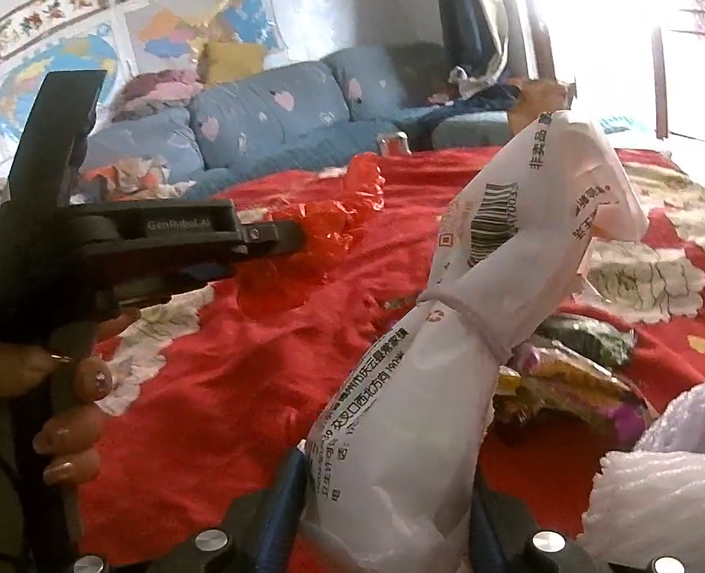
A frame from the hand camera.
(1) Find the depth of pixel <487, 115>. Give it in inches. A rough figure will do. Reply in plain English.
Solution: Pixel <487, 115> appears at a camera distance of 70 inches.
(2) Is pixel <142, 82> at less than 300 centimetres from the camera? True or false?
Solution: True
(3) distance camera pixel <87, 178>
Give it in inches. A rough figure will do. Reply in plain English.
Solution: Relative to the camera, pixel <87, 178> sits at a depth of 72 inches.
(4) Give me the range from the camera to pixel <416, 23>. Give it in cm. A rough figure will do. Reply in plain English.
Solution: The depth of pixel <416, 23> is 285 centimetres.
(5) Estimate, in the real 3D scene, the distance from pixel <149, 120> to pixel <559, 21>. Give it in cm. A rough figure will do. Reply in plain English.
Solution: The vector from pixel <149, 120> to pixel <559, 21> has a length of 251 centimetres.
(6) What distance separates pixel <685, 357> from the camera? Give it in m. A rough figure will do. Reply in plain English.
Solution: The range from the camera to pixel <685, 357> is 0.16 metres.
